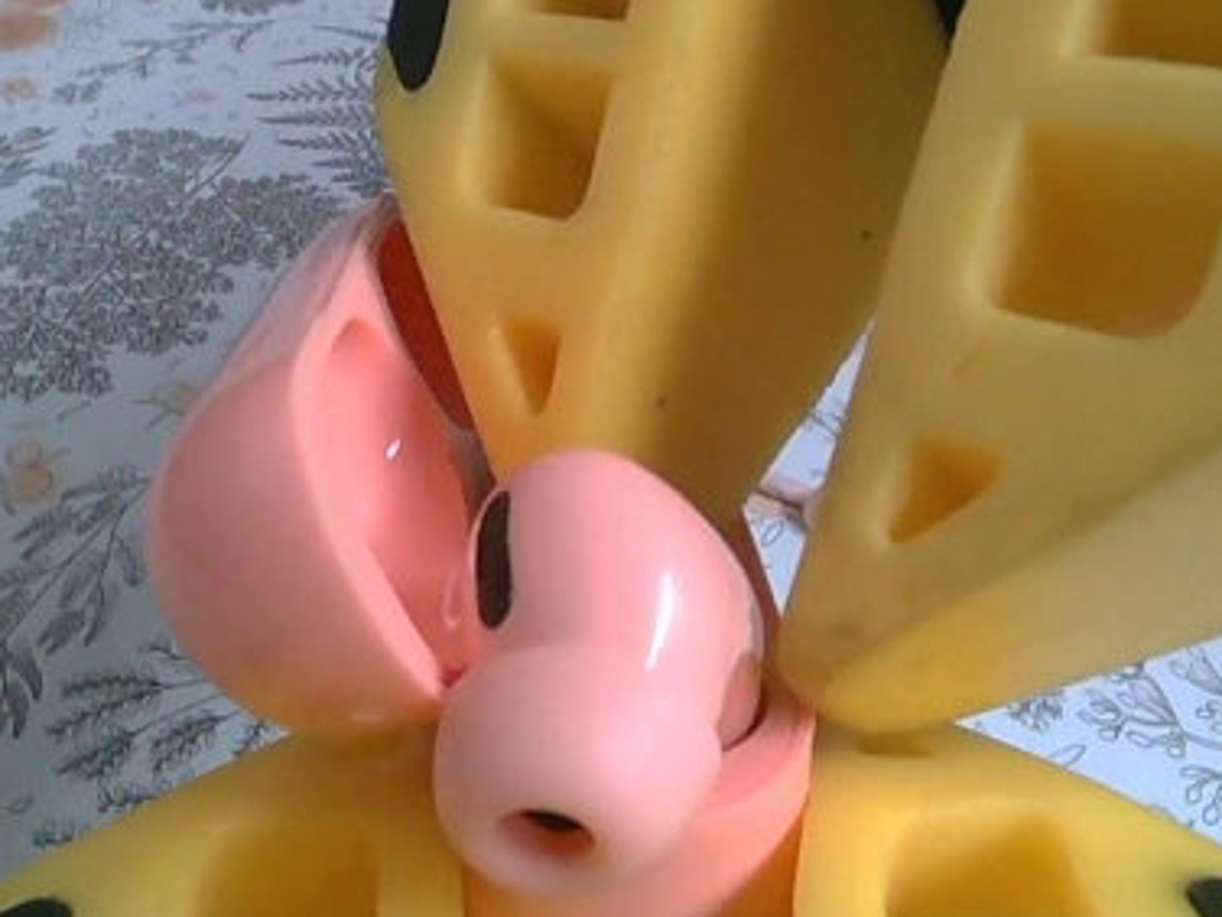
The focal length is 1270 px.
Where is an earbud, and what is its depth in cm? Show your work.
Pixel: (609, 616)
Opposite edges: (584, 886), (623, 459)
Size in pixels = sqrt((623 - 584)^2 + (886 - 459)^2) = 429 px
Real size ≈ 2.0 cm
Distance from the camera = focal length * real size / size in pixels = 1270 * 2.0 / 429 = 5.9 cm
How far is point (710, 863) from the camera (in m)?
0.062
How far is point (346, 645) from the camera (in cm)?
6.0
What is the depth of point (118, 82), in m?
0.492
